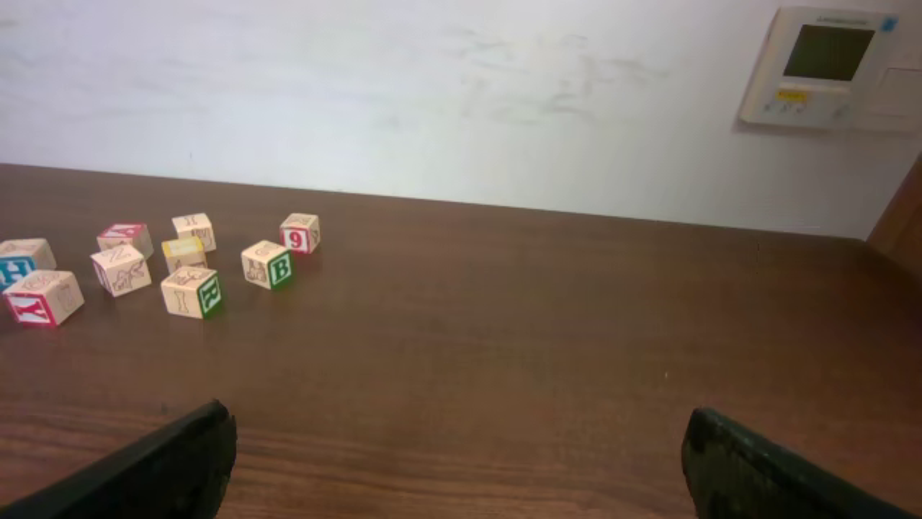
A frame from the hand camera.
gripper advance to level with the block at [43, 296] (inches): 8.8
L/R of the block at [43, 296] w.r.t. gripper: left
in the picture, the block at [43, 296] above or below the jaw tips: above
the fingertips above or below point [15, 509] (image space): above
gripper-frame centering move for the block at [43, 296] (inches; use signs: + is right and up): -12.0, -3.8
